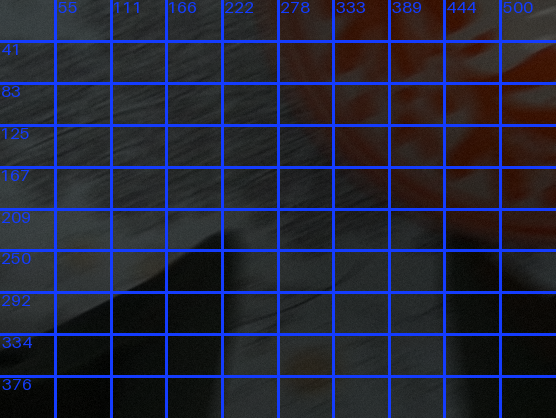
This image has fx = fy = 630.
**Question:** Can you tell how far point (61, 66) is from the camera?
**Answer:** approx. 8 inches

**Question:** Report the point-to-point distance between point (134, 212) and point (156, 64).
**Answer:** approx. 2 inches

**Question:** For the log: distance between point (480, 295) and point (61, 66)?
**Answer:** approx. 6 inches

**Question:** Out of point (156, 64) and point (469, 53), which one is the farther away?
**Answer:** point (156, 64)

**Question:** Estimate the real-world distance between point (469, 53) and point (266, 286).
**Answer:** approx. 4 inches

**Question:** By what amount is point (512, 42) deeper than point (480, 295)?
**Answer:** approx. 2 inches

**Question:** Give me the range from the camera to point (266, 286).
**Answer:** approx. 9 inches

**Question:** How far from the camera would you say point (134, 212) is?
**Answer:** approx. 9 inches

